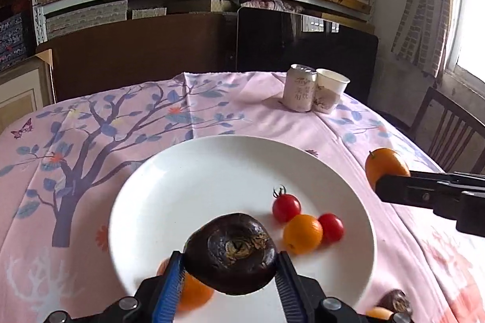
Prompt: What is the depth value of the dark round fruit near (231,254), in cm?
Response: 11.2 cm.

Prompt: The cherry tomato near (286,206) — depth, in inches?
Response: 9.3 in.

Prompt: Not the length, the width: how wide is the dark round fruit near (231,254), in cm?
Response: 4.1 cm.

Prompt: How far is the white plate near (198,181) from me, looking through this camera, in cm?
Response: 28.1 cm.

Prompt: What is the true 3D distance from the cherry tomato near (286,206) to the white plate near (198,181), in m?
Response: 0.106 m.

